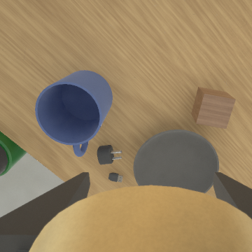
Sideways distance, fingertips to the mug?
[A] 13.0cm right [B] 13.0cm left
[B] 13.0cm left

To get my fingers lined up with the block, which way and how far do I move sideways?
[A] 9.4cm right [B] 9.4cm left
[A] 9.4cm right

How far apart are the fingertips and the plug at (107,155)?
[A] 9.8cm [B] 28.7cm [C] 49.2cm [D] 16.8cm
[B] 28.7cm

